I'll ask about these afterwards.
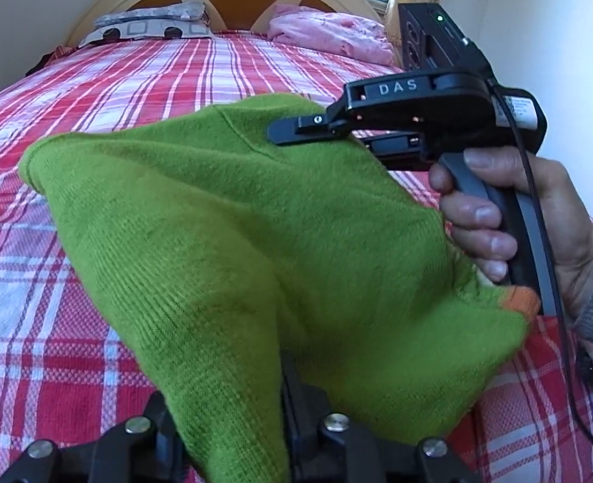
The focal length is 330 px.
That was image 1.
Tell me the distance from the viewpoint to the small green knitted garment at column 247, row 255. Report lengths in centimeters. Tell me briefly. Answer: Somewhere near 10.5 cm.
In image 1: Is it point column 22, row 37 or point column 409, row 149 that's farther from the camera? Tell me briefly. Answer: Point column 22, row 37, by depth.
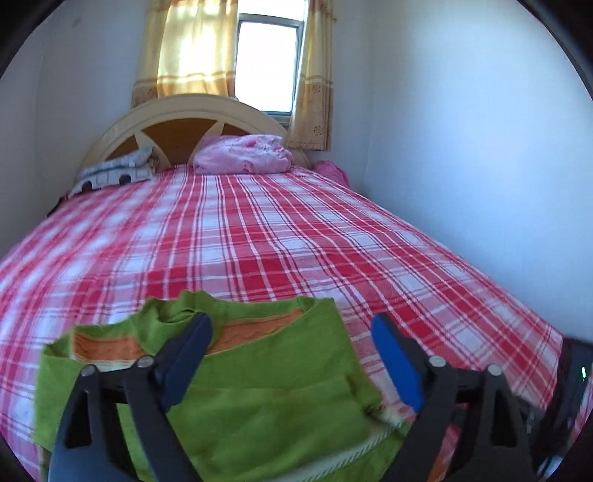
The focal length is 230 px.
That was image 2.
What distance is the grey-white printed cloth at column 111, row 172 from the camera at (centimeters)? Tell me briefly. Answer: Roughly 97.7 cm from the viewpoint.
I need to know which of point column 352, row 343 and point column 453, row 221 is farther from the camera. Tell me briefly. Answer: Probably point column 453, row 221.
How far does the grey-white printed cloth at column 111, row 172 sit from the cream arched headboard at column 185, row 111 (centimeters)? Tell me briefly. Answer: approx 64.3 cm
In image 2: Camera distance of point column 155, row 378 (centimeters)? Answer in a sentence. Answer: Its depth is about 6.3 cm.
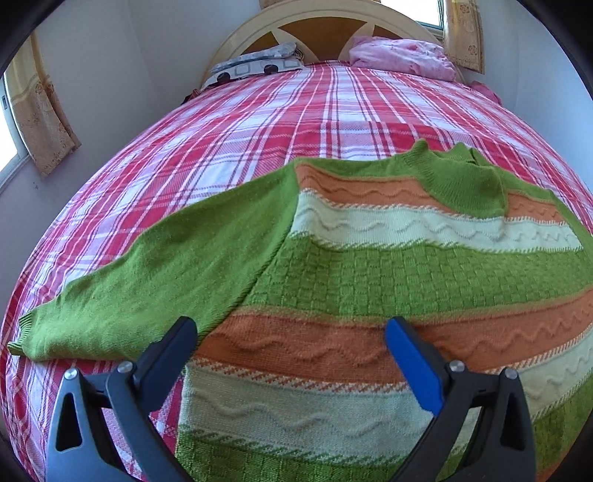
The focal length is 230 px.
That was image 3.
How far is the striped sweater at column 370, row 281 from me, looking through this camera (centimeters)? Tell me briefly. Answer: 12.1 cm from the camera.
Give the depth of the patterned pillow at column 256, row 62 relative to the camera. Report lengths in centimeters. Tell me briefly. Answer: About 92.1 cm.
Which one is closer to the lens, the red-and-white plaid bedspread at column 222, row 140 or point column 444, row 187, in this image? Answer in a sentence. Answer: It looks like point column 444, row 187 is nearer.
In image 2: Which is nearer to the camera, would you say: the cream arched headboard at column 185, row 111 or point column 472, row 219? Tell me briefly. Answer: Point column 472, row 219, by the look of it.
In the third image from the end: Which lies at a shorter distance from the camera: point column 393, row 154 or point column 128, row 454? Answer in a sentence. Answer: Point column 128, row 454 is nearer.
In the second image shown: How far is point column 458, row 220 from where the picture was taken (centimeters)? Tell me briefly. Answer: Somewhere near 111.0 cm.
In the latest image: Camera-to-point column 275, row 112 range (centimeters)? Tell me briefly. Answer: About 36.0 cm.
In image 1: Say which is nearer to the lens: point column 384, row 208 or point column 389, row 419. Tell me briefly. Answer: Should be point column 389, row 419.
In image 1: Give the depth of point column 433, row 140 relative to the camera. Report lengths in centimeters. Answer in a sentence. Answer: Its depth is about 17.9 cm.
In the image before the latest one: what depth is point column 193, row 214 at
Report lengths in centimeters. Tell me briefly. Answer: Depth: 61.0 cm.
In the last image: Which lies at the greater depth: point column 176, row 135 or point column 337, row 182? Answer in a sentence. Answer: It would be point column 176, row 135.
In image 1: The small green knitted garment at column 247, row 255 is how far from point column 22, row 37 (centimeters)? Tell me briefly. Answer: Just about 214.5 cm.
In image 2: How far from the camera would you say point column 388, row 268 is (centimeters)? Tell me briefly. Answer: Somewhere near 42.9 cm.
